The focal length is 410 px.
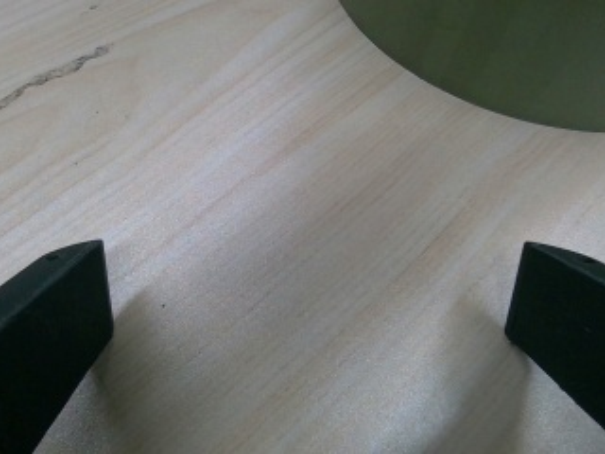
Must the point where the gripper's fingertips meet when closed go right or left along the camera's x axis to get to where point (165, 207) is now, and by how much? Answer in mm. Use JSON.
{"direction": "left", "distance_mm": 39}

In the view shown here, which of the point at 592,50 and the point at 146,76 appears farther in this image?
the point at 146,76

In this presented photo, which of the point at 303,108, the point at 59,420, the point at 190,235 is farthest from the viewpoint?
the point at 303,108

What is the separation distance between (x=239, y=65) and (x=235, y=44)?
0.034ft

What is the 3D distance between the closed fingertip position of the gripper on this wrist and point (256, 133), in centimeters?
4.0

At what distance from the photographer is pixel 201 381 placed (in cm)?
9.1

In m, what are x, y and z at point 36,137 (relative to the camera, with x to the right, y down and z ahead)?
(-0.080, -0.027, 0.118)

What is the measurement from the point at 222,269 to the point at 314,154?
44mm

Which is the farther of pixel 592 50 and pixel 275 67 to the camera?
pixel 275 67

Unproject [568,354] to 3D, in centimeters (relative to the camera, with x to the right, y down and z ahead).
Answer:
(4.7, 2.3, 7.7)

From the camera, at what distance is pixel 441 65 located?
129 millimetres

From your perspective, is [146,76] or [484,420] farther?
[146,76]

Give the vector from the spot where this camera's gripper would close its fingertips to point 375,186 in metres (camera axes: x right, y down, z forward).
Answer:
(0.019, -0.019, 0.003)

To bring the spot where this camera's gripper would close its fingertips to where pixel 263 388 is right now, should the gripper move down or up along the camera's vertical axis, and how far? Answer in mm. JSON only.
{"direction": "down", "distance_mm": 29}

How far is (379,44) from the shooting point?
14.1 cm

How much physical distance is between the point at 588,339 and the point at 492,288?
34mm

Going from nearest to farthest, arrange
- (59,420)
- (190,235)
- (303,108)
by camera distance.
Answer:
(59,420) → (190,235) → (303,108)

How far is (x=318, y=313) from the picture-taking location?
0.328 feet

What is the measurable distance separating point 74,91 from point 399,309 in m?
0.12

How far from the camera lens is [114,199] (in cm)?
11.0

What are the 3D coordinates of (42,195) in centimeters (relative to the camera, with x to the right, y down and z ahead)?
(-7.3, -0.9, 10.9)

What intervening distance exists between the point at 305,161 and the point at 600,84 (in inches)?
3.20

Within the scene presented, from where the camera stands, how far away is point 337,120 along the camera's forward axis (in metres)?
0.13

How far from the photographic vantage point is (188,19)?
0.472 feet

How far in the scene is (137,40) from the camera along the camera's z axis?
138 mm

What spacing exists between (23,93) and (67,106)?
0.02m

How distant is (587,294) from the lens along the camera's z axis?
0.239 ft
